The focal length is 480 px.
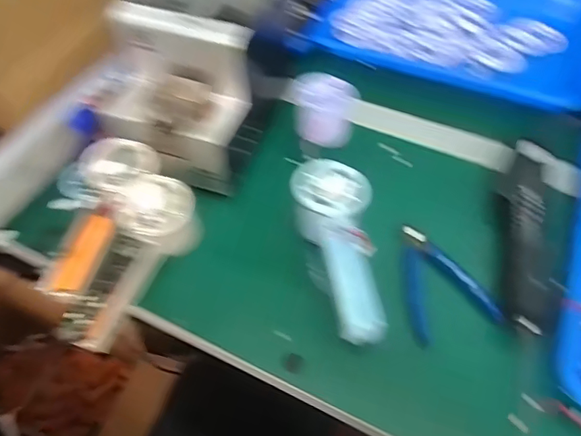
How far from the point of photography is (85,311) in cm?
38.3

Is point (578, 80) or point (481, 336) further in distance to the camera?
point (578, 80)

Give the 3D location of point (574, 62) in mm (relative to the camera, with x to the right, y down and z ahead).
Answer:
(357, -195, 607)

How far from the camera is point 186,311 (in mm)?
430

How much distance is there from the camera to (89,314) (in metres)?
0.384

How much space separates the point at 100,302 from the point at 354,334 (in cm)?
20.5

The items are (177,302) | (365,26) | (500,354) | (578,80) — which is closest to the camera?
(500,354)

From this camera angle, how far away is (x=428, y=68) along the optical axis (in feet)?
1.993

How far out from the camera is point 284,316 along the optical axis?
450 mm

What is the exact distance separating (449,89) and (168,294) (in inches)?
16.01

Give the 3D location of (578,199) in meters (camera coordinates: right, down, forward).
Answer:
(0.272, -0.018, 0.456)

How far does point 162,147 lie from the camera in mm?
454

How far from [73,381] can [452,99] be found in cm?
95.3

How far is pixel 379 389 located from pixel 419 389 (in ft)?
0.112

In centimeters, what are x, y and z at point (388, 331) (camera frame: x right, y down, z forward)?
(8.6, 10.0, 42.3)

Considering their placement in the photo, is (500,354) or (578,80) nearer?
(500,354)

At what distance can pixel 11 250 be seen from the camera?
18.52 inches

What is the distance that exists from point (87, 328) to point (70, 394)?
2.583ft

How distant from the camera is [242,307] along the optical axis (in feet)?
1.473

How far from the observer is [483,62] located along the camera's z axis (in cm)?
60.8

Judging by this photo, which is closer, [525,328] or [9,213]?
[525,328]

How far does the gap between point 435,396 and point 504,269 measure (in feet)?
0.415

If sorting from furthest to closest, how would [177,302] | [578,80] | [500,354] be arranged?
[578,80], [177,302], [500,354]
